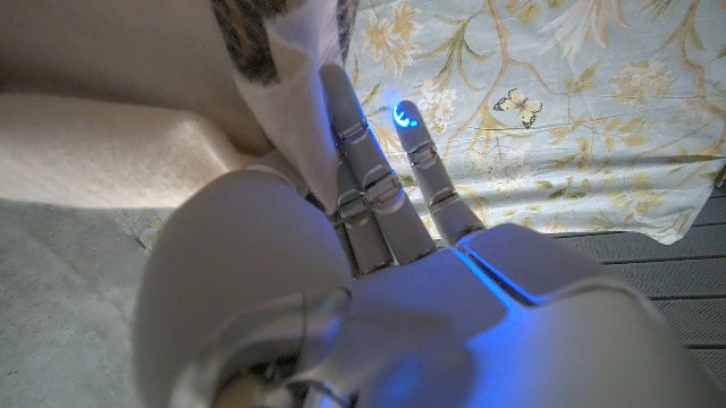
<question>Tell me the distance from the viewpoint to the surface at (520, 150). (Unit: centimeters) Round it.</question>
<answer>53 centimeters, roughly.</answer>
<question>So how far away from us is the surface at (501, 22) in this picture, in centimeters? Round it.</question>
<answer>Somewhere near 42 centimeters.</answer>
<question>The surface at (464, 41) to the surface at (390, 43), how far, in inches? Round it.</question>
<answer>Just about 5 inches.</answer>
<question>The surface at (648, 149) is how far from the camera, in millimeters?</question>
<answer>Approximately 487 millimeters.</answer>
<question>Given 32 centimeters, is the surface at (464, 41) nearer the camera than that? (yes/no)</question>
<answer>no</answer>
